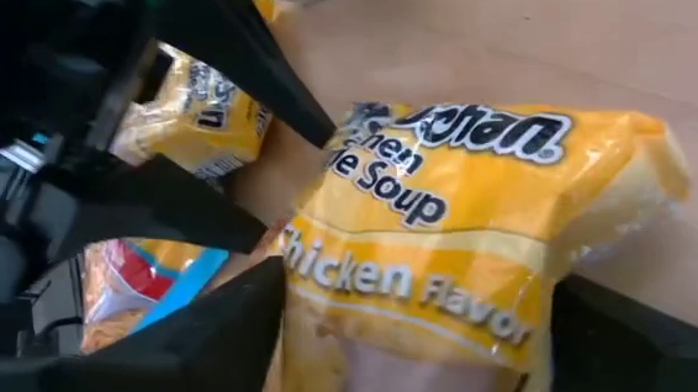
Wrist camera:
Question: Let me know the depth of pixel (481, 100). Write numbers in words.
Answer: fifteen centimetres

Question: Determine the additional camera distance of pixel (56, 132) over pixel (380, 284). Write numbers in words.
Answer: six centimetres

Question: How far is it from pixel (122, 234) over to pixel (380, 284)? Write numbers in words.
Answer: twelve centimetres

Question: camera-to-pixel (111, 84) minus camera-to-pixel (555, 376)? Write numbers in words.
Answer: five centimetres

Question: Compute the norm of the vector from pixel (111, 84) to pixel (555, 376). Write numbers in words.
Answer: sixteen centimetres

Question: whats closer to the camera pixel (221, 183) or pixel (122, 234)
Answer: pixel (122, 234)

